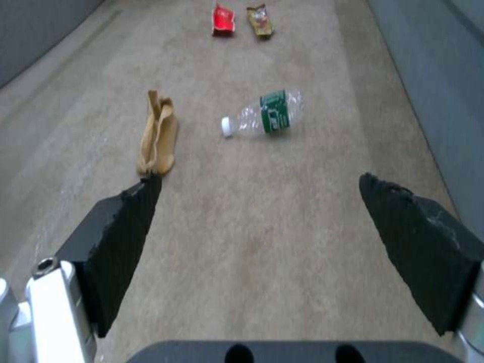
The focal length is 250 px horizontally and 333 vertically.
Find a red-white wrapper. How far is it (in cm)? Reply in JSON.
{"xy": [222, 19], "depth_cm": 86.4}
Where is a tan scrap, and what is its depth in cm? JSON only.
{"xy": [159, 136], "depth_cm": 53.3}
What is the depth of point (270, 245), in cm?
39.9
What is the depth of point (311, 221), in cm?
41.6
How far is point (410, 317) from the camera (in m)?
0.32
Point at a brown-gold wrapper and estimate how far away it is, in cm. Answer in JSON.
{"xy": [259, 20], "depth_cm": 88.4}
